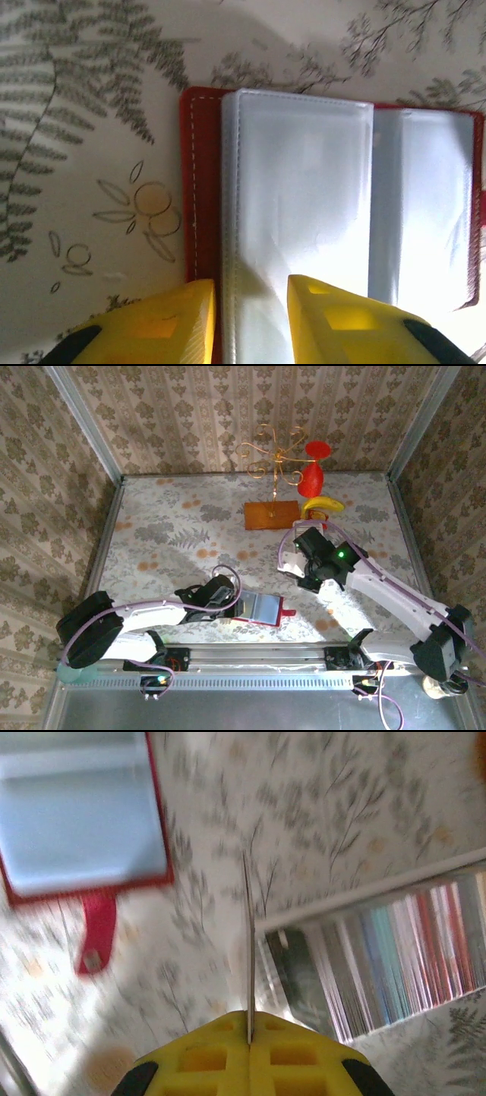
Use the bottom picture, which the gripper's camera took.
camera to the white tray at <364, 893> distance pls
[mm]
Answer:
approximately 198 millimeters
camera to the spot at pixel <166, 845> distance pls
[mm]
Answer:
approximately 203 millimeters
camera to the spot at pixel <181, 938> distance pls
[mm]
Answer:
approximately 218 millimeters
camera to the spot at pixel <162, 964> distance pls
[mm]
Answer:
approximately 218 millimeters
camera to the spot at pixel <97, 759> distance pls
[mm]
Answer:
approximately 183 millimeters
